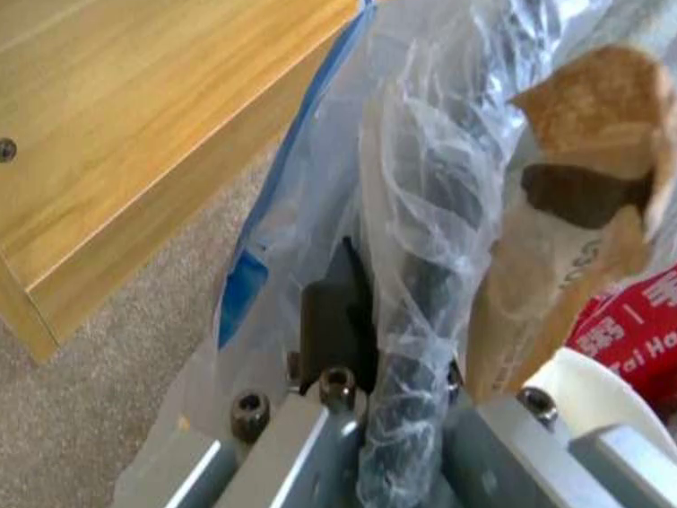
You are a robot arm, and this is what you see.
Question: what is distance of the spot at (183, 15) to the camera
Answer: 39.7 centimetres

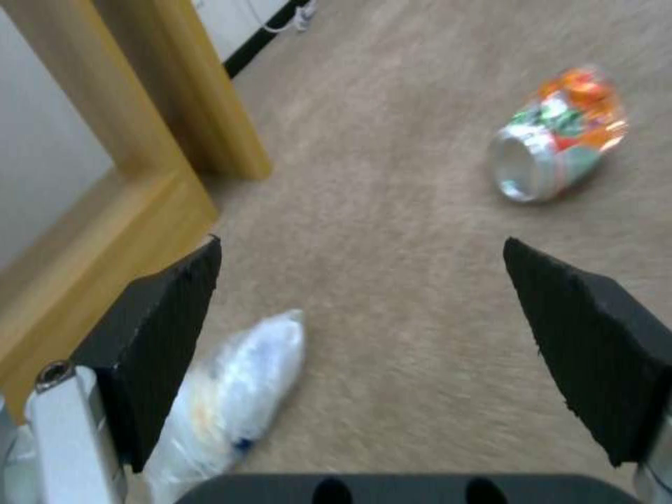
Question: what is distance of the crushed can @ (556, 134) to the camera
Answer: 25.8 centimetres

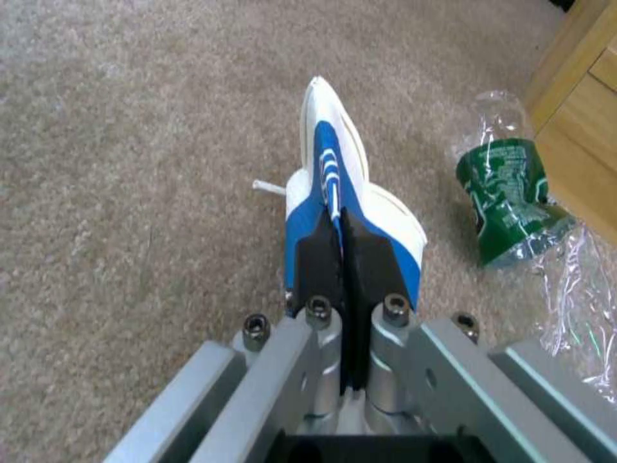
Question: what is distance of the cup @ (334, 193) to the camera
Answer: 14.0 centimetres

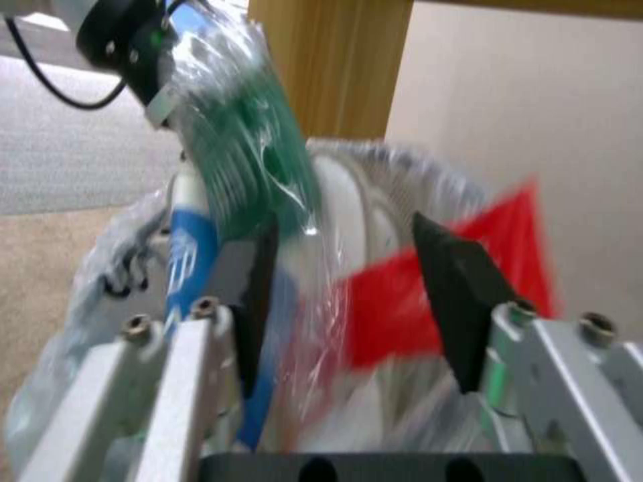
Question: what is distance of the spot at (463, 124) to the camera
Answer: 82.0 centimetres

